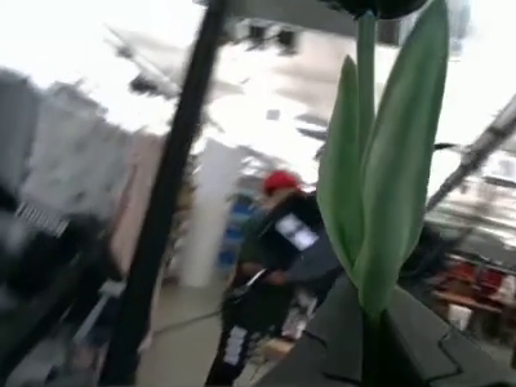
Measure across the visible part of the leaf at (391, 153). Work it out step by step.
Actual size ≈ 1.5 cm
Endpoints: (368, 149), (430, 160)
Size in the image = √((430 − 368)² + (160 − 149)²) = 63 px
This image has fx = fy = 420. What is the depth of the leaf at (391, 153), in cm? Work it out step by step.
Depth = focal length × actual size / size in the image = 420 × 1.5 / 63 = 10.0 cm
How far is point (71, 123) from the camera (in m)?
2.606
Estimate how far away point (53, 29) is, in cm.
262.6
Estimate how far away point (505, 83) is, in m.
2.674
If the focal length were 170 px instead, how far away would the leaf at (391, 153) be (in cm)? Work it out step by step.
Depth = focal length × actual size / size in the image = 170 × 1.5 / 63 = 4.0 cm
